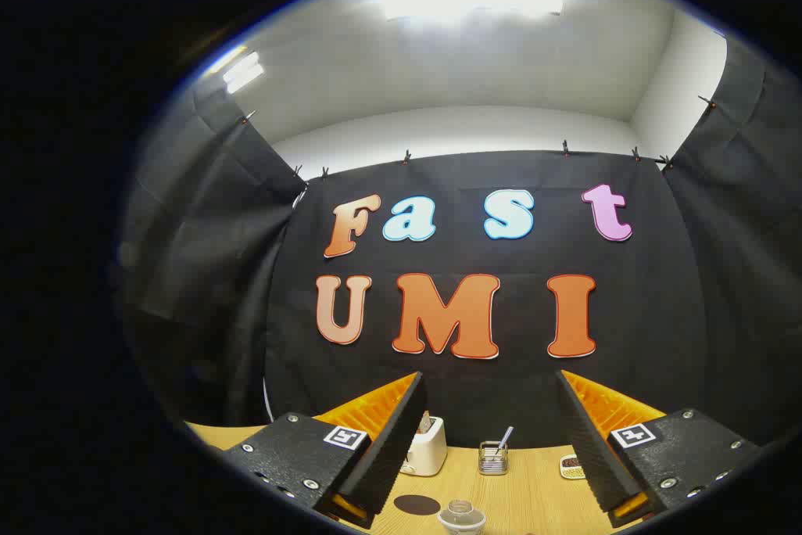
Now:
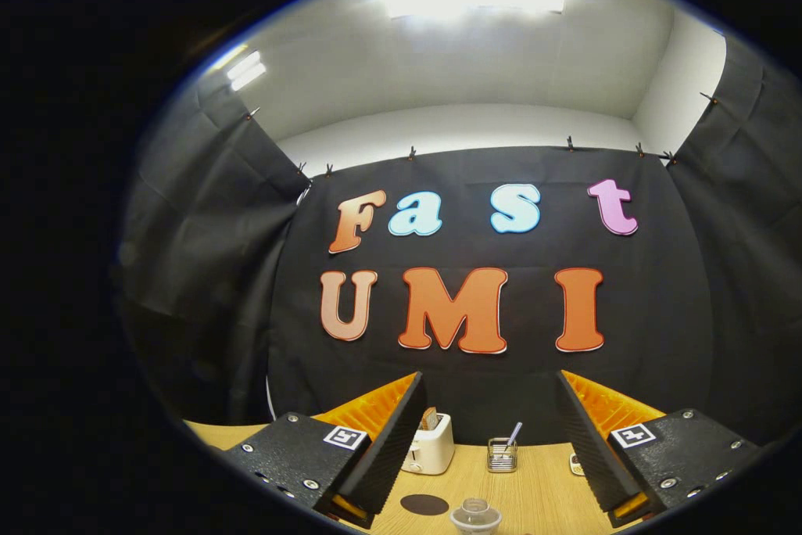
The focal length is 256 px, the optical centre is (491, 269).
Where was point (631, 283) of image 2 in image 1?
[623, 289]
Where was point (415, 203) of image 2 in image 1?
[409, 208]
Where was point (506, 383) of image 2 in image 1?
[498, 388]
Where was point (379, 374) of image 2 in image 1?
[377, 375]
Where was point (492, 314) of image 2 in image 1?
[484, 319]
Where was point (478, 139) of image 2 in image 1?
[475, 142]
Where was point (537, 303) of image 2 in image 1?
[529, 310]
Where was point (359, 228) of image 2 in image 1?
[354, 233]
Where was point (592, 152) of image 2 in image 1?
[588, 157]
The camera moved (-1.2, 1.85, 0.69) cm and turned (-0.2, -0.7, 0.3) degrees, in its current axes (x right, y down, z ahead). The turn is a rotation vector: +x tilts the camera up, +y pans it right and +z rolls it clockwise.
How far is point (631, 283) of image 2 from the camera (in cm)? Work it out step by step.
Match in image 1: (623, 289)
Lens distortion: too large to triangulate
Estimated depth ≈ 70.7 cm
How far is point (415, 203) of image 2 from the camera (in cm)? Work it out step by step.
Match in image 1: (409, 208)
Lens distortion: too large to triangulate
Estimated depth ≈ 90.1 cm
